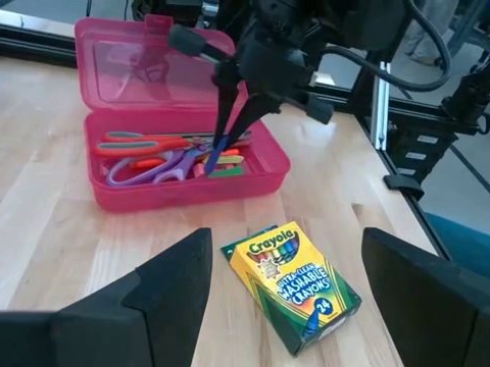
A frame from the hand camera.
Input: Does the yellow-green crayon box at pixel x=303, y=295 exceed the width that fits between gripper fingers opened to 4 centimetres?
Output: Yes
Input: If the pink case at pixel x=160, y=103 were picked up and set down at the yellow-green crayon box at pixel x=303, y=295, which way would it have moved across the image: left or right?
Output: Right
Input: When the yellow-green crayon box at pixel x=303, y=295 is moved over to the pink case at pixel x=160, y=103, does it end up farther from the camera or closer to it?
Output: Farther
